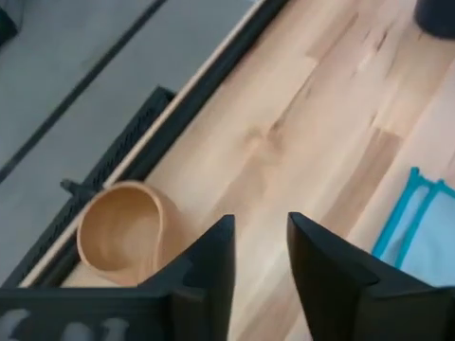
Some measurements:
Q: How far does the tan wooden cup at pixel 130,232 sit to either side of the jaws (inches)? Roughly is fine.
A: Left by 5 in.
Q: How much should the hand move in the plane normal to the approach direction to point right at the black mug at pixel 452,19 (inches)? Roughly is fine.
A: Right by 9 in, then up by 4 in.
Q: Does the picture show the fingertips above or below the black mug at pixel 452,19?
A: Below.
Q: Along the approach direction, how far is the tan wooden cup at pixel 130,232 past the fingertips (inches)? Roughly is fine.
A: 8 in.
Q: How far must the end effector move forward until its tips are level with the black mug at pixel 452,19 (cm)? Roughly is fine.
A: 27 cm.
